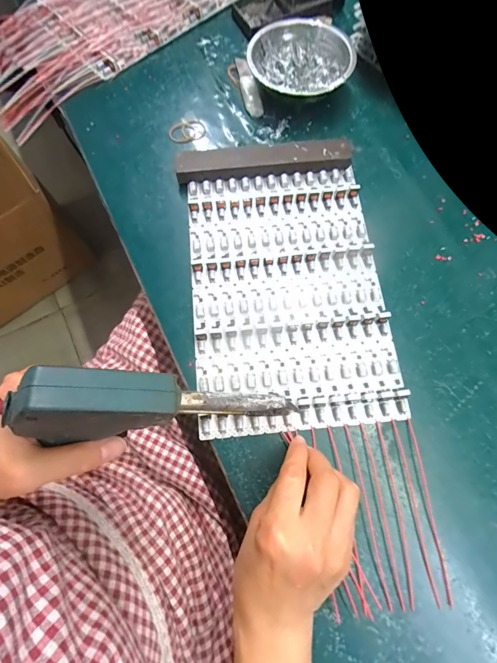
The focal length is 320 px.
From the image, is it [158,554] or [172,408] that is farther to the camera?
[158,554]

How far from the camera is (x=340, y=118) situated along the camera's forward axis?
0.399 m

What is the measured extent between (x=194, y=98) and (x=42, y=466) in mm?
436

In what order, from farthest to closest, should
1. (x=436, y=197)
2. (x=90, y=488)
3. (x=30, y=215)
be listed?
(x=30, y=215), (x=436, y=197), (x=90, y=488)

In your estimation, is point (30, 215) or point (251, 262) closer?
point (251, 262)

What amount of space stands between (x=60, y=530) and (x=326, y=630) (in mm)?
232

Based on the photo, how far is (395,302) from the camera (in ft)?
1.074

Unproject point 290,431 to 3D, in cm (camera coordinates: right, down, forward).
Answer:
(3.8, 9.1, 29.0)

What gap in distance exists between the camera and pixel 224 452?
288 mm

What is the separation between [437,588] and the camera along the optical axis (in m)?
0.255

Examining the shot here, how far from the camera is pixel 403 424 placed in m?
0.293

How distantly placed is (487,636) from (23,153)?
1858 millimetres

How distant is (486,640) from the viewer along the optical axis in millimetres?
244

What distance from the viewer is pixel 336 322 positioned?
1.040 ft

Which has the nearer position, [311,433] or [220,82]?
[311,433]

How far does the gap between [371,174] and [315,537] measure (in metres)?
0.368

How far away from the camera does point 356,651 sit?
24.2 centimetres

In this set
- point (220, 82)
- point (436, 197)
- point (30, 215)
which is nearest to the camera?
point (436, 197)

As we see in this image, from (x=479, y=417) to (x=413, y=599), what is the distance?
0.160 meters

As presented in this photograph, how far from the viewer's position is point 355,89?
16.01 inches

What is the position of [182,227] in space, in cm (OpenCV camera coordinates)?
(-7.1, -11.3, 35.0)

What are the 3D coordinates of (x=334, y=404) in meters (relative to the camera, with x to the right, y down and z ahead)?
(0.079, 0.067, 0.295)

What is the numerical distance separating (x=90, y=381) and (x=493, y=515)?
333 mm
